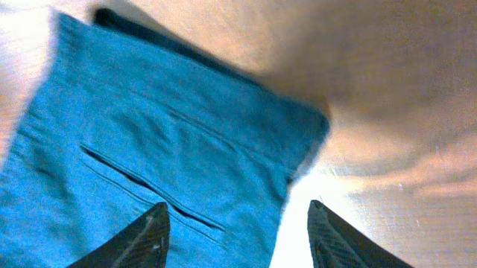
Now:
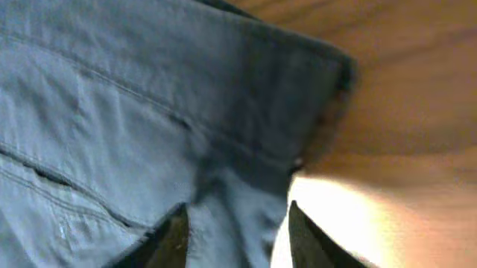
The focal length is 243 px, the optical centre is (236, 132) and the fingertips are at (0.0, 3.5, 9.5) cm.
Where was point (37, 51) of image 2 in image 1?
[144, 102]
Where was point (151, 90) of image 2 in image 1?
[214, 128]
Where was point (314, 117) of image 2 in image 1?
[306, 145]
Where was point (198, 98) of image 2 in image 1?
[242, 133]
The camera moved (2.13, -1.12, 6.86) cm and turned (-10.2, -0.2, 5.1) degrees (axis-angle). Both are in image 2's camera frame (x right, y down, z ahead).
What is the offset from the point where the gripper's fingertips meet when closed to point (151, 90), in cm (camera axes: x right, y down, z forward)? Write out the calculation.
In image 1: (214, 128)
Lens distortion: small
With the camera's turn undone = (214, 128) rotated by (10.2, 0.2, -5.1) degrees = (212, 86)
Shift in x = 212 - 151 = 61 px
Pixels from centre = 212 - 236 = -24 px
Depth = (focal length * move right - pixels from centre * move ahead) / shift = (243 * 2.13 - (-24) * 6.86) / 61 = (517.59 - (-164.64)) / 61 = 682.23 / 61 = 11.2 cm
Right of the camera = (x - centre x) * depth / focal length = (151 - 236) * 11.2 / 243 = -3.9 cm
Down from the camera = (y - centre y) * depth / focal length = (90 - 132) * 11.2 / 243 = -1.9 cm
Offset = (right, down, depth) - fingertips = (-3.9, -1.9, 11.2) - (0.0, 3.5, 9.5) = (-3.9, -5.4, 1.7) cm
Between the fingers? no
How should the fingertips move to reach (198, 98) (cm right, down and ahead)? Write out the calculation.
In image 1: (242, 133)
Lens distortion: small
With the camera's turn undone = (242, 133) rotated by (10.2, 0.2, -5.1) degrees = (241, 89)
Shift in x = 241 - 198 = 43 px
Pixels from centre = 241 - 236 = 5 px
Depth = (focal length * move right - pixels from centre * move ahead) / shift = (243 * 2.13 - 5 * 6.86) / 43 = (517.59 - 34.3) / 43 = 483.29 / 43 = 11.2 cm
Right of the camera = (x - centre x) * depth / focal length = (198 - 236) * 11.2 / 243 = -1.8 cm
Down from the camera = (y - centre y) * depth / focal length = (98 - 132) * 11.2 / 243 = -1.6 cm
Offset = (right, down, depth) - fingertips = (-1.8, -1.6, 11.2) - (0.0, 3.5, 9.5) = (-1.8, -5.1, 1.7) cm
Between the fingers? no
